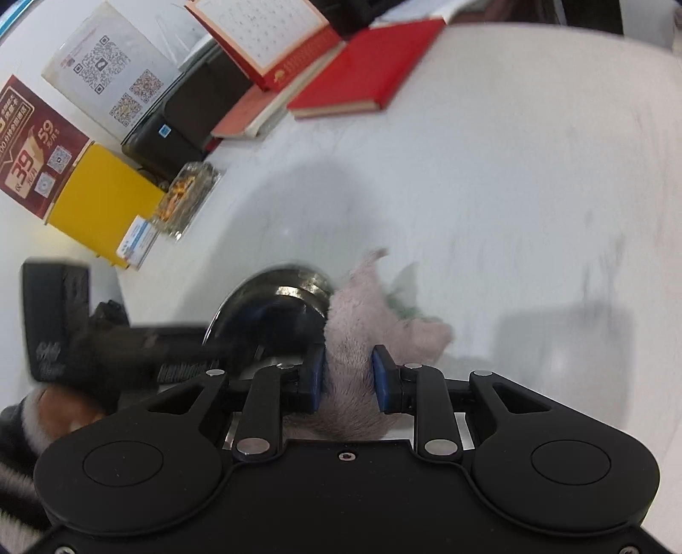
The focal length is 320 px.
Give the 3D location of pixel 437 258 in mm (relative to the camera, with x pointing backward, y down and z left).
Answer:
(-224, -17, -66)

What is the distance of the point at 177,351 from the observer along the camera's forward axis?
154 mm

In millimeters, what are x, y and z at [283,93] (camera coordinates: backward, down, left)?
(-459, -316, 105)

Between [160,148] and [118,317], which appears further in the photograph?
[118,317]

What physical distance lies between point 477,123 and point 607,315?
0.685ft

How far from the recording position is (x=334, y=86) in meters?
0.391

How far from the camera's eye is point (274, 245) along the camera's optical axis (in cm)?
32.9

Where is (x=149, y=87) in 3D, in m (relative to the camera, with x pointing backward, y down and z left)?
(-0.502, -0.427, 0.433)

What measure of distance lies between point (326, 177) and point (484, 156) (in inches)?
6.66

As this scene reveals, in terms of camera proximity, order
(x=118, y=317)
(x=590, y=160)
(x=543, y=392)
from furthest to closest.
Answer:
(x=118, y=317) → (x=590, y=160) → (x=543, y=392)

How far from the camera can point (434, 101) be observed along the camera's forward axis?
304 millimetres

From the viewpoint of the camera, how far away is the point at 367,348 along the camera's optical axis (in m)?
0.135

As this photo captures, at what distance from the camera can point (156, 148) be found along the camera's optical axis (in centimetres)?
50.9

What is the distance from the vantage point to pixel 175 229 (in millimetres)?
467

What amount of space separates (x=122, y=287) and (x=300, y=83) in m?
0.546

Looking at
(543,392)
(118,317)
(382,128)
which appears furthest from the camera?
(118,317)

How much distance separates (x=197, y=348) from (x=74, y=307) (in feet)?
0.320

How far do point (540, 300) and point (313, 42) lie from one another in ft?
1.788

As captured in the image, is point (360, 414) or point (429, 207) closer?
point (360, 414)

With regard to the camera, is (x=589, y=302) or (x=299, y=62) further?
(x=299, y=62)

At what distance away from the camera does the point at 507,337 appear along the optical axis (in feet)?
0.574

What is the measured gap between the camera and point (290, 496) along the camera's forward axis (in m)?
0.044

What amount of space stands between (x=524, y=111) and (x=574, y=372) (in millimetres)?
236
